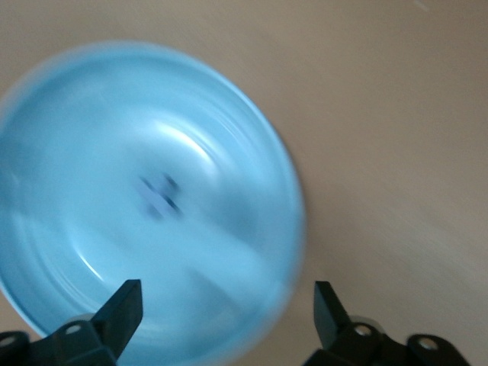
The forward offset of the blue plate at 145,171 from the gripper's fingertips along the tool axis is 3.0 cm.
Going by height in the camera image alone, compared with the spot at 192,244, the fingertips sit lower.
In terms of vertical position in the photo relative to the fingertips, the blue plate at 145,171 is further up.
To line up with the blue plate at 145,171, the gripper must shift left.
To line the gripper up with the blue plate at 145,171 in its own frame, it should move 5.4 cm to the left and 6.9 cm up.
